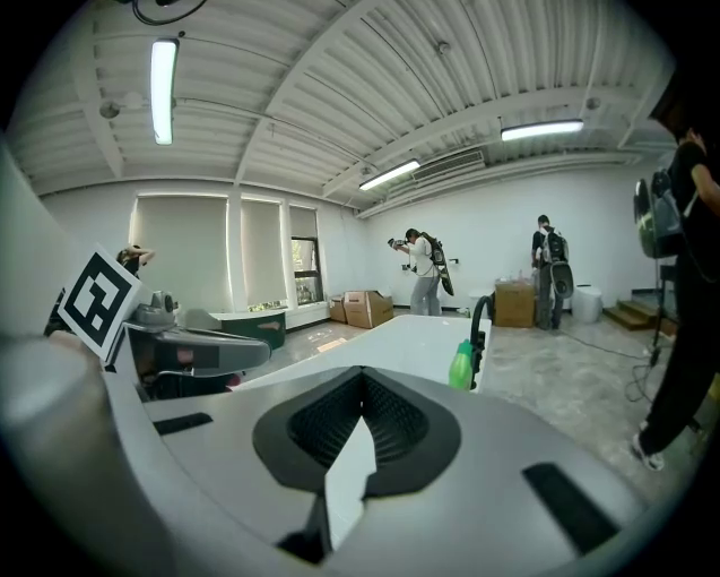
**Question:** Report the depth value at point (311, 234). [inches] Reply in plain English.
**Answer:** From the viewpoint of this photo, point (311, 234) is 134.1 inches away.

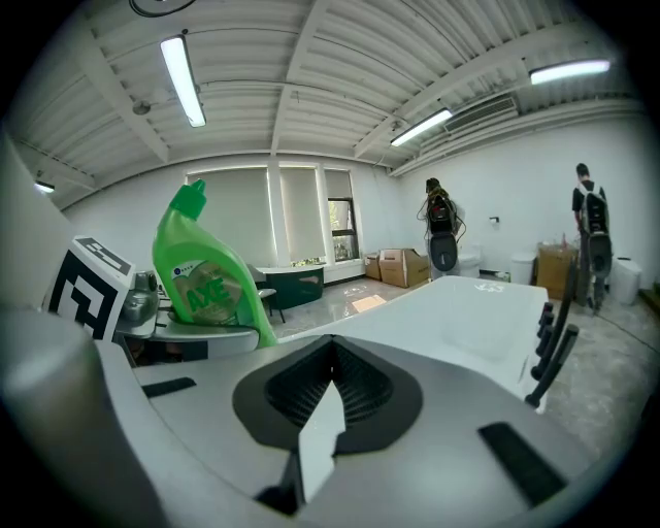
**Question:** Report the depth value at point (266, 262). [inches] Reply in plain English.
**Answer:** From the viewpoint of this photo, point (266, 262) is 105.6 inches away.

